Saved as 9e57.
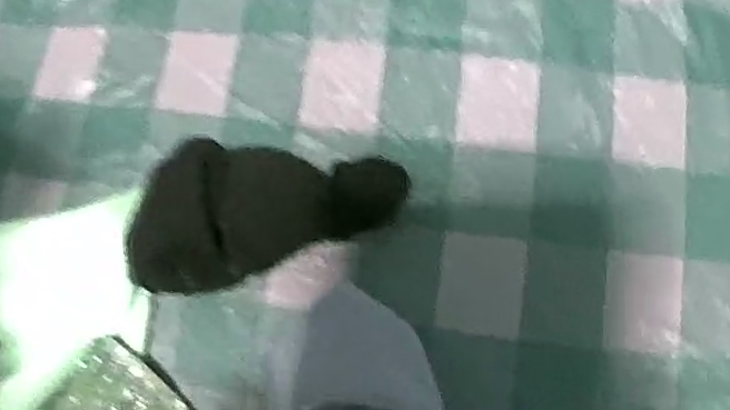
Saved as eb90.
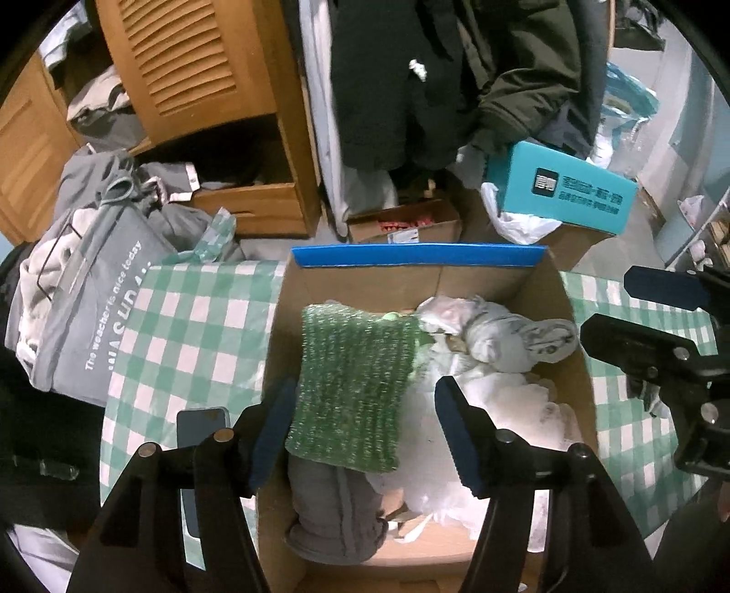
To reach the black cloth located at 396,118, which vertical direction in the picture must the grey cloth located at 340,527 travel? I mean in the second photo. up
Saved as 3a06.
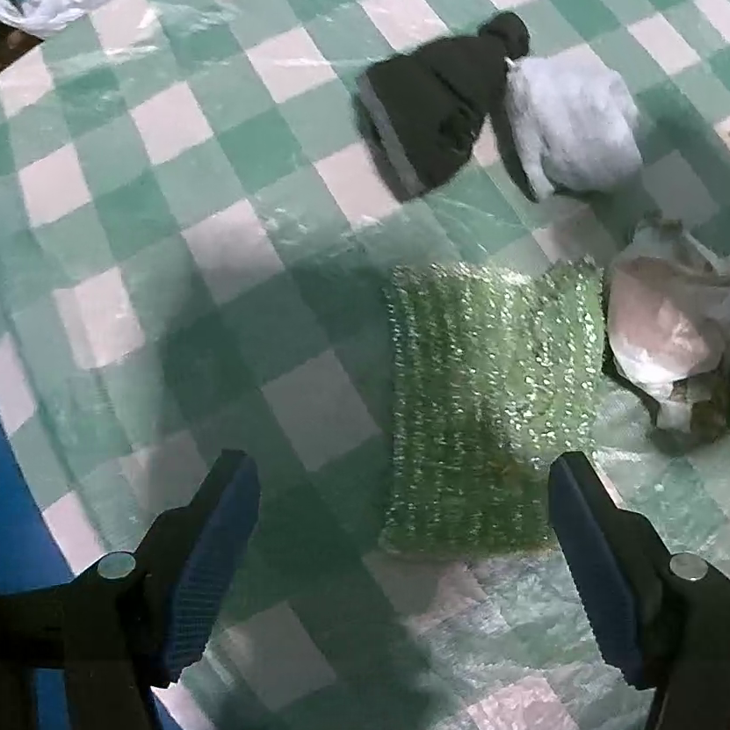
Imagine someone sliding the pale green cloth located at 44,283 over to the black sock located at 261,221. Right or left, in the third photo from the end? right
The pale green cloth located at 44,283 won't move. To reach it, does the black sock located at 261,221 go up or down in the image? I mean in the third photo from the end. down
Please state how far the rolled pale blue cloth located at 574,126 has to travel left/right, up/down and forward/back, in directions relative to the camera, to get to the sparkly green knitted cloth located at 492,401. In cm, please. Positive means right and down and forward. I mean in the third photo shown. (-3, 10, 0)
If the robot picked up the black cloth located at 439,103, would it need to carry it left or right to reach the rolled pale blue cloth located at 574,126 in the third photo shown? right
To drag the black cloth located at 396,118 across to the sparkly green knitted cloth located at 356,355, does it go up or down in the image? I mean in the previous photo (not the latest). down
